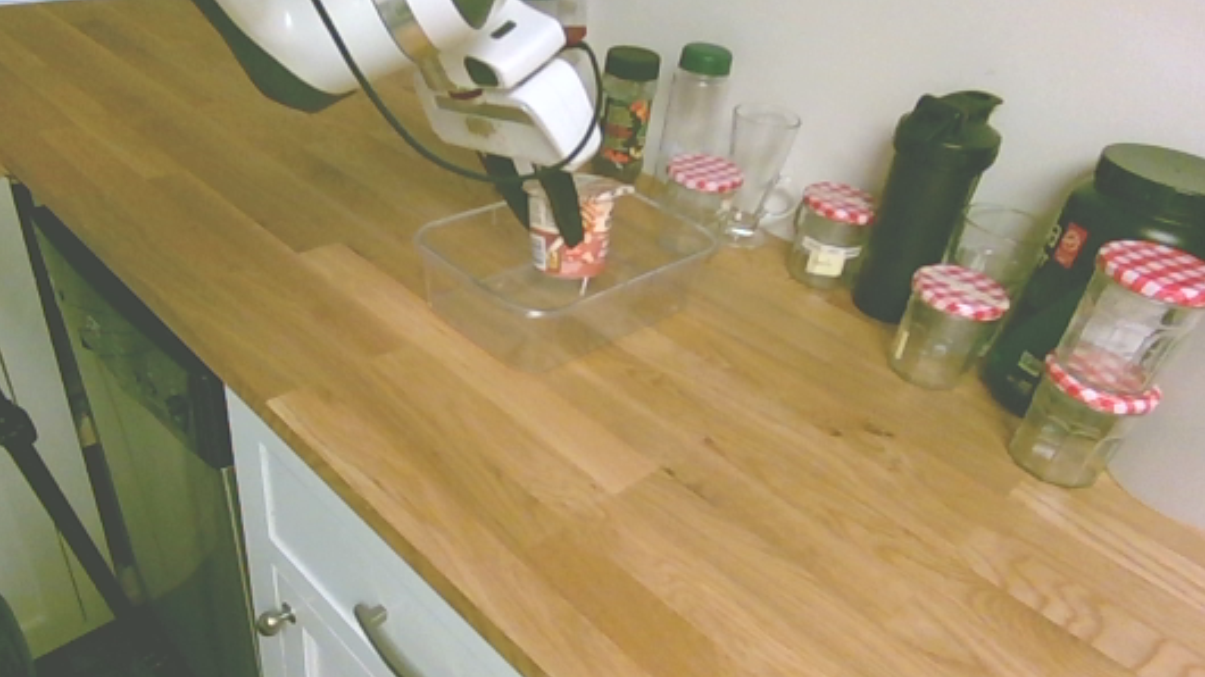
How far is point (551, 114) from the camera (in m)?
0.65
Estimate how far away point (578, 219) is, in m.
0.78
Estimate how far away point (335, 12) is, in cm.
55.4
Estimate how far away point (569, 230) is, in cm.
78.1
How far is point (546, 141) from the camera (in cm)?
68.1
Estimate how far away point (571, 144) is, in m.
0.67
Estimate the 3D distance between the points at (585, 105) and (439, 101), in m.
0.17
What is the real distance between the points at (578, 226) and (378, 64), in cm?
25.5
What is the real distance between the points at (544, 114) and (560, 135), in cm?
2.0
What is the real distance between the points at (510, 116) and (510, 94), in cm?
4.3
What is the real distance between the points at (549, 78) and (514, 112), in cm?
5.1
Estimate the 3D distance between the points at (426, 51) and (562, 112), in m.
0.12
